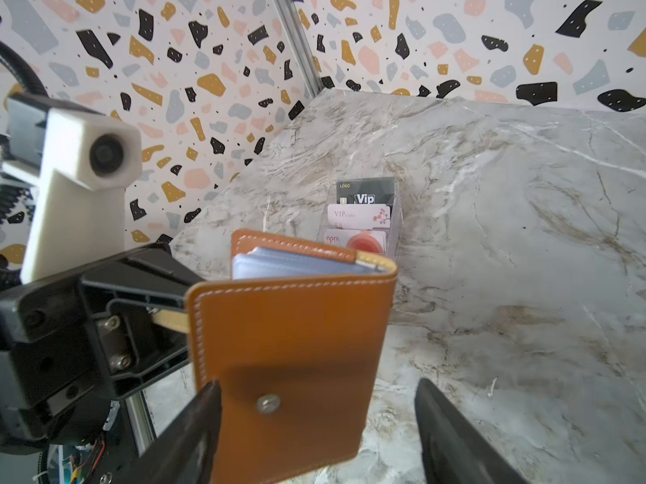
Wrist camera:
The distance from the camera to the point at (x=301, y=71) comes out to 74.1 cm.
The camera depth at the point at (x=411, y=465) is 24.9 cm.
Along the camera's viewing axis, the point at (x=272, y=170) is 61.2 cm out.
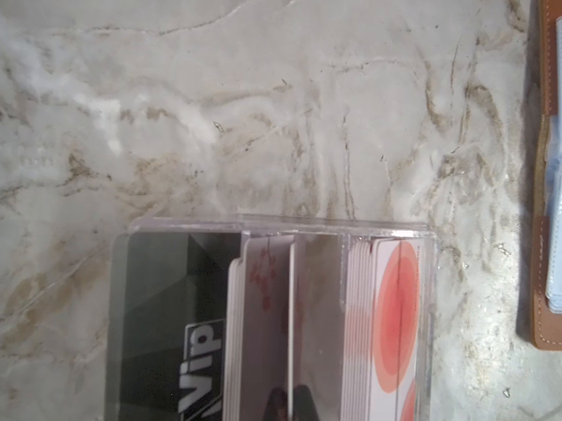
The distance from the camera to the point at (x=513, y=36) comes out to 16.2 cm.
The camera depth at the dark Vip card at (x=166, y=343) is 10.4 cm.
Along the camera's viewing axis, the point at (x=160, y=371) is 10.3 cm out.
